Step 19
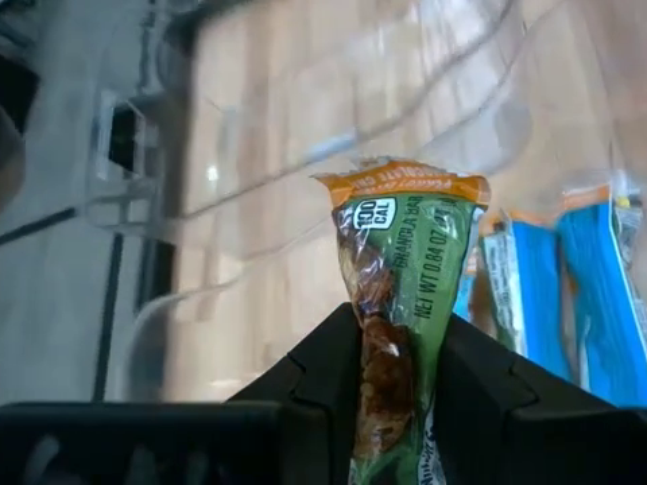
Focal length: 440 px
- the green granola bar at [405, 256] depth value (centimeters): 8.6
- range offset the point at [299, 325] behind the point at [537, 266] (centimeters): 9.8
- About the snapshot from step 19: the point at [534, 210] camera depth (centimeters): 22.2
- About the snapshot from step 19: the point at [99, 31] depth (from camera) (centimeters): 258.9
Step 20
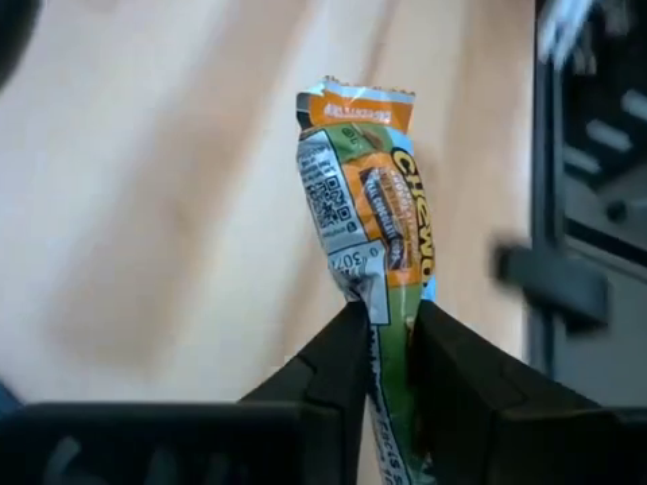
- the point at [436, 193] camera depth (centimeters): 20.4
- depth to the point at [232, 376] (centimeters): 15.1
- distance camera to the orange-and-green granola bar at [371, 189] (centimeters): 9.7
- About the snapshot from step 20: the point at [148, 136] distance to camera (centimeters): 17.8
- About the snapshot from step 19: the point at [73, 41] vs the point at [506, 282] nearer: point at [506, 282]
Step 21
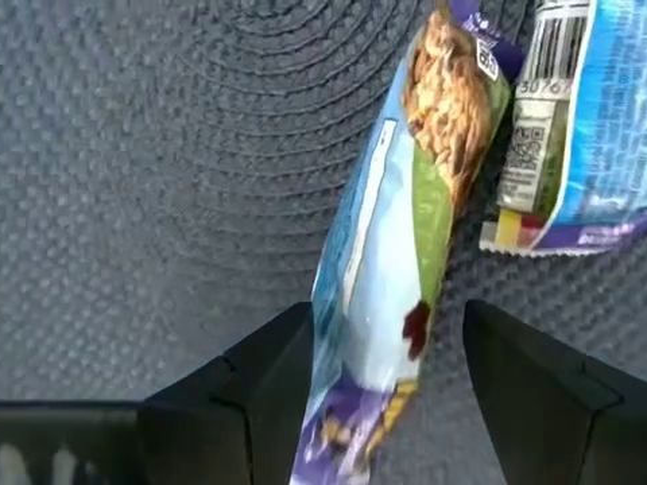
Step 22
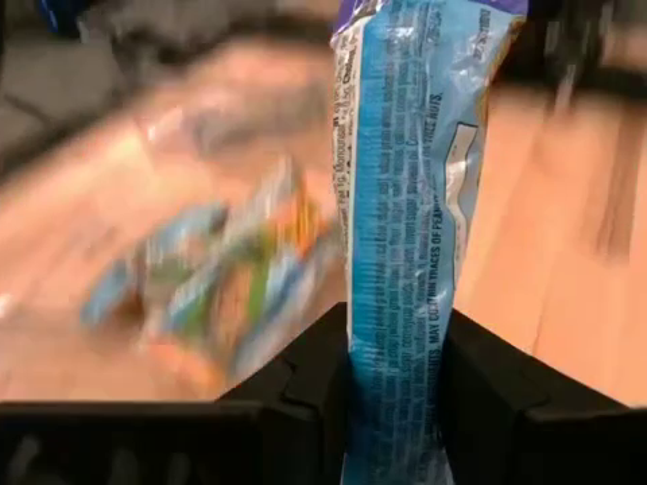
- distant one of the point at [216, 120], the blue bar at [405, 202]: point at [216, 120]
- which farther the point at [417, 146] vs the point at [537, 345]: point at [537, 345]
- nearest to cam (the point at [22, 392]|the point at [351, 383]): point at [351, 383]
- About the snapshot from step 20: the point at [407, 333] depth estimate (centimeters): 9.2
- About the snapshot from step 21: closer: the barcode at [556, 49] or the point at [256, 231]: barcode at [556, 49]
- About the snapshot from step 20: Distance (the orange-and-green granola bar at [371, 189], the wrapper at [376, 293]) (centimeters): 2.3
